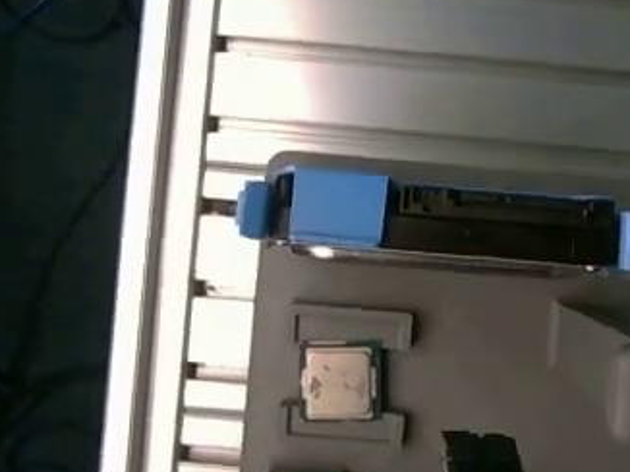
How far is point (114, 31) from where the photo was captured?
1.216 metres

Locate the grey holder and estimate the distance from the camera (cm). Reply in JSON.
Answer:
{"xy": [480, 339], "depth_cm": 36.1}

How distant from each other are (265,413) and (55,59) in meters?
0.999

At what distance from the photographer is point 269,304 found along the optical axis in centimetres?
37.3

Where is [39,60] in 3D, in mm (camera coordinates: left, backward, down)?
(421, -1230, -272)

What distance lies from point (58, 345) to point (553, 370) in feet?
3.346

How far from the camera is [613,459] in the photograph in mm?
359

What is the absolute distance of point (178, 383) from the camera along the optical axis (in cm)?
38.5

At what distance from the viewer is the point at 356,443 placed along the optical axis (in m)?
0.359

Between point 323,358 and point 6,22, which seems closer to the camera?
point 323,358

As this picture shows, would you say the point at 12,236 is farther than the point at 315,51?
Yes

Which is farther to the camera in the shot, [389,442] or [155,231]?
[155,231]

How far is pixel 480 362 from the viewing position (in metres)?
0.362

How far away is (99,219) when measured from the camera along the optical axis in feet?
4.020

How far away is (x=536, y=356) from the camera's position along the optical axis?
35.9 cm

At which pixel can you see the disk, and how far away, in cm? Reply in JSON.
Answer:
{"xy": [493, 231], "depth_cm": 21.4}

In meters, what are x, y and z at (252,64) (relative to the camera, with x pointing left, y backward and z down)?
(0.030, -0.376, -0.084)

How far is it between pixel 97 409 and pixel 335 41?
0.999 m

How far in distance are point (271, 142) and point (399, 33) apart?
82mm
